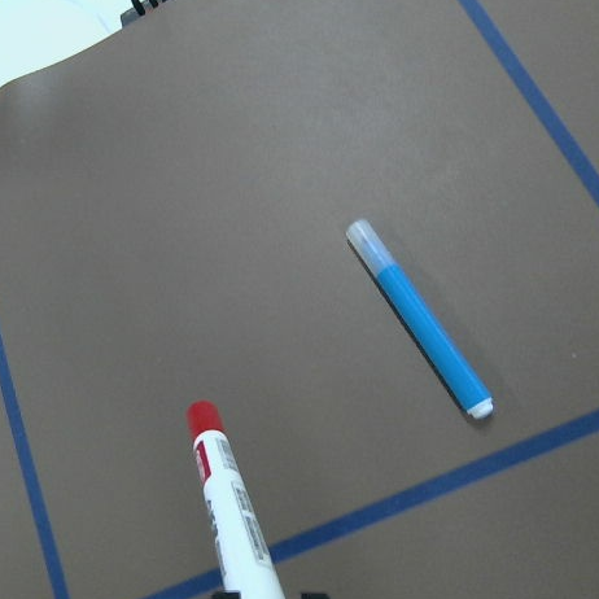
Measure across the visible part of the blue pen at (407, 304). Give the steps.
Actual size ≈ 13.6 cm
Edge pixels: (351, 224), (486, 415)
Size in the image = sqrt((486 - 351)^2 + (415 - 224)^2) = 234 px
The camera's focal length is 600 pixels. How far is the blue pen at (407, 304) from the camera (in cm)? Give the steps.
Distance = focal length * actual size / size in the image = 600 * 13.6 / 234 = 34.9 cm
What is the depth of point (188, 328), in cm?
40.1
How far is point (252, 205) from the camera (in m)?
0.412
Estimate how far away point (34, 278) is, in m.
0.448
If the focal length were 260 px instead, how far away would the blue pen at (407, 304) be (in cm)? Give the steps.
Distance = focal length * actual size / size in the image = 260 * 13.6 / 234 = 15.1 cm
